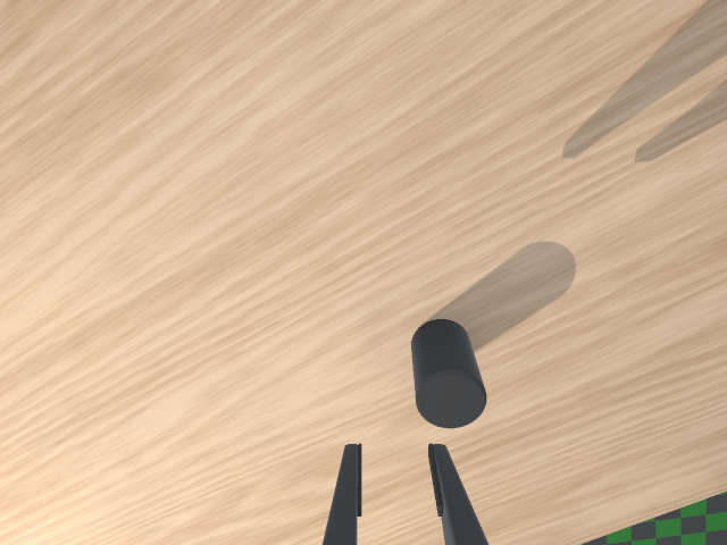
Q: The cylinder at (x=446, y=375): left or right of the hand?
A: right
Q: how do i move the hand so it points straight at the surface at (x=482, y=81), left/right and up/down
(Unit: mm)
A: right: 35 millimetres, then up: 102 millimetres
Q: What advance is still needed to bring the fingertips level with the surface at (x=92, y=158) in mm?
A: 89 millimetres
